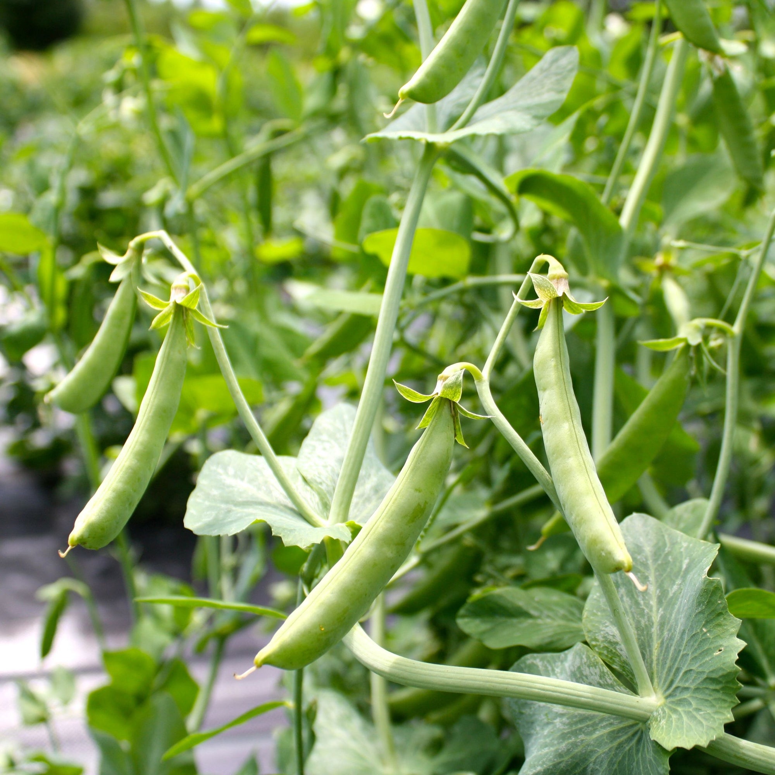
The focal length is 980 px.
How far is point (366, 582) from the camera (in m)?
0.231
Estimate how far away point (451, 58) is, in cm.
25.5
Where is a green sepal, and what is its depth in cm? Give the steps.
Position in the image: (664, 343)
Edges: (638, 343), (686, 341)
Size in pixels = sqrt((686 - 638)^2 + (343 - 341)^2) = 48 px
Real size: about 1.4 cm
Distance from the camera = focal length * real size / size in pixels = 980 * 1.4 / 48 = 28.6 cm
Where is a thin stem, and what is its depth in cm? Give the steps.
Position in the image: (381, 339)
Edges: (334, 522), (427, 147)
Size in pixels = sqrt((427 - 334)^2 + (522 - 147)^2) = 386 px
Real size: about 10.6 cm
Distance from the camera = focal length * real size / size in pixels = 980 * 10.6 / 386 = 26.9 cm
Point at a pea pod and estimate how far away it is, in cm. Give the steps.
Position in the image: (572, 451)
Edges: (547, 300), (605, 572)
Size in pixels = sqrt((605 - 547)^2 + (572 - 300)^2) = 278 px
Real size: about 6.5 cm
Distance from the camera = focal length * real size / size in pixels = 980 * 6.5 / 278 = 22.9 cm
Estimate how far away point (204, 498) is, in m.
0.276
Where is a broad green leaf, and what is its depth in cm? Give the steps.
Position in the image: (674, 632)
Edges: (641, 514), (702, 744)
Size in pixels = sqrt((702 - 641)^2 + (744 - 514)^2) = 238 px
Real size: about 6.3 cm
Distance from the camera = focal length * real size / size in pixels = 980 * 6.3 / 238 = 25.9 cm
